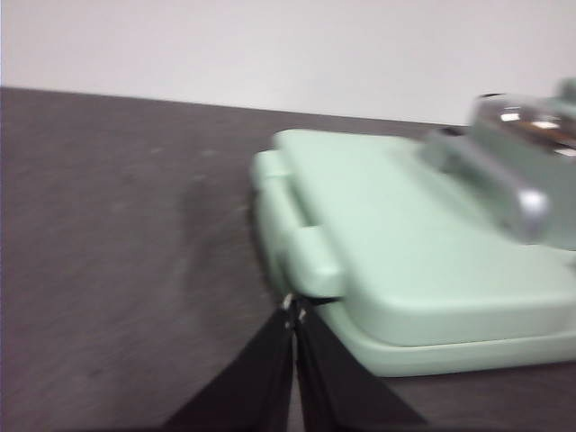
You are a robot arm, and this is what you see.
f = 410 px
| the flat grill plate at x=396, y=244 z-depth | 27 cm |
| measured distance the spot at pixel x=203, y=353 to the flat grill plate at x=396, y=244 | 15 cm |
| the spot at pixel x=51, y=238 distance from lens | 35 cm |
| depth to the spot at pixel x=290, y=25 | 67 cm |
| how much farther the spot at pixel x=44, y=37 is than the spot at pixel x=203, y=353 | 31 cm |
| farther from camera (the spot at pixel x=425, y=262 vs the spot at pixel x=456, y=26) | the spot at pixel x=456, y=26 |
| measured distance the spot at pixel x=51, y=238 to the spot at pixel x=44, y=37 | 40 cm |
